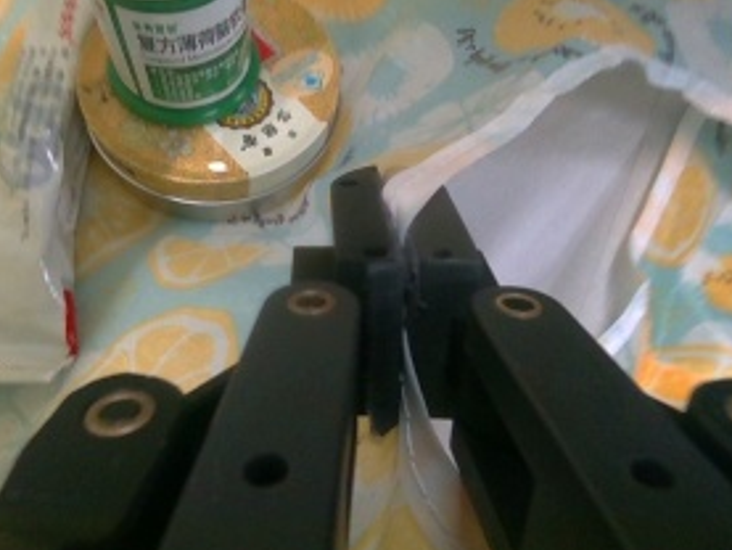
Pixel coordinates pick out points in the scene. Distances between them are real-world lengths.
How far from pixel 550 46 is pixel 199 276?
14.4 centimetres

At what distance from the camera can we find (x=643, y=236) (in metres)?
0.176

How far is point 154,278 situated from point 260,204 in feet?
0.118

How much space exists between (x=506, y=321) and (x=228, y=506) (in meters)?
0.040

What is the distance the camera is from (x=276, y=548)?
0.042 meters

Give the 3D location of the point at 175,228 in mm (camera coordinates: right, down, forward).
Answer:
(-55, -13, 163)

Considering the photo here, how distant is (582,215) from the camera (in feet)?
0.584

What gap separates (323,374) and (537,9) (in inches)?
7.61

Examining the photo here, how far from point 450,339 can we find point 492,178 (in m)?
0.109

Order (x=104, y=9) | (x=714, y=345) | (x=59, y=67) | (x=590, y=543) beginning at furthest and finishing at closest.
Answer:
(x=714, y=345) > (x=59, y=67) > (x=104, y=9) > (x=590, y=543)

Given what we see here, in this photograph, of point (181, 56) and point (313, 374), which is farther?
point (181, 56)

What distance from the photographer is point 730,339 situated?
6.98 inches

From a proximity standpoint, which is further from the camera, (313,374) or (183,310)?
(183,310)

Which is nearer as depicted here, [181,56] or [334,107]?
[181,56]

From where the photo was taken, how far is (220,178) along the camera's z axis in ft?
0.482

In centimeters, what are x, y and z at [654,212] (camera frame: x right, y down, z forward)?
(8.8, -1.9, 17.9)

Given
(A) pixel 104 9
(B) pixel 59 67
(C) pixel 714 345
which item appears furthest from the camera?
(C) pixel 714 345

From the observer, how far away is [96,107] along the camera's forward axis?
0.481 ft

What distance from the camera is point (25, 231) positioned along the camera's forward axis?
0.440 ft

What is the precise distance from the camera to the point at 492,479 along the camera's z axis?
7.2cm

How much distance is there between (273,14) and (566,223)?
4.22 inches

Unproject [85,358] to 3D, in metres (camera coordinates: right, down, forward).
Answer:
(-0.067, 0.020, 0.134)

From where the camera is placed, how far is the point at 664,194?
0.599 feet
